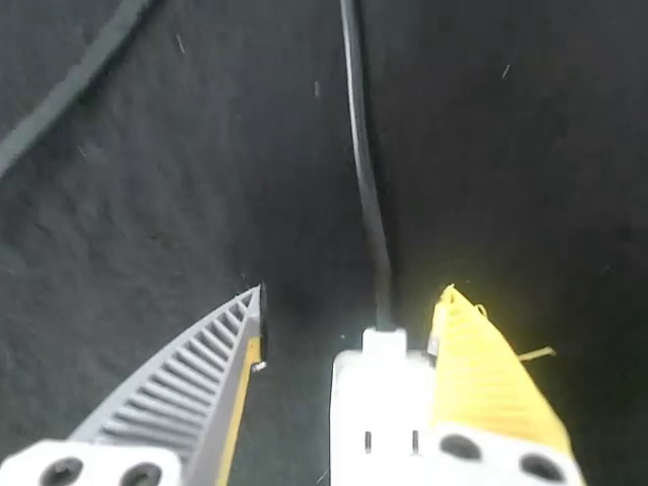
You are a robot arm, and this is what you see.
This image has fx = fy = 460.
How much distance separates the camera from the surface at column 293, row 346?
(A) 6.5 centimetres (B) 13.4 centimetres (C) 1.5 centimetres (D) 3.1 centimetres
B
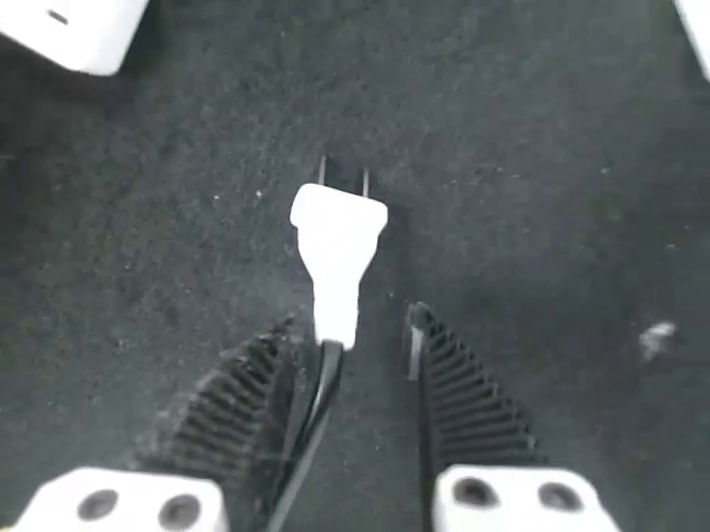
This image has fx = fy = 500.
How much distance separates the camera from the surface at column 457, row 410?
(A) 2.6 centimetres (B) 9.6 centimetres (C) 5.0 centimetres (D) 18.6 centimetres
B
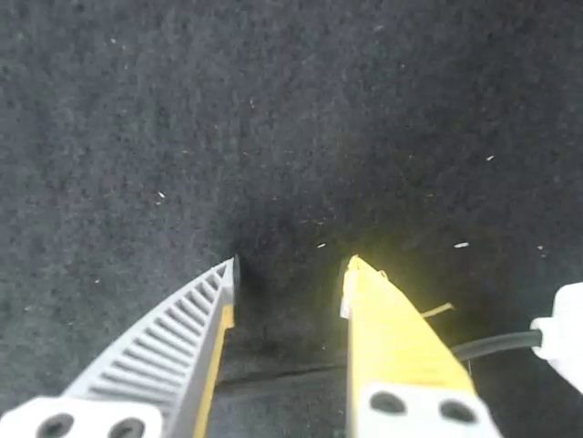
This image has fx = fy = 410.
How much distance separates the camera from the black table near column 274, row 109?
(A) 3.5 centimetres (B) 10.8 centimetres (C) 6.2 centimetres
B
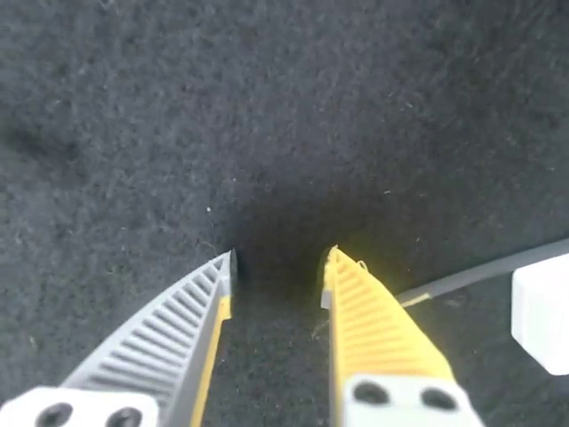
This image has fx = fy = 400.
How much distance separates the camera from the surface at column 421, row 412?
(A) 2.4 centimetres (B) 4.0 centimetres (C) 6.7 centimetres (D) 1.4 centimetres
C
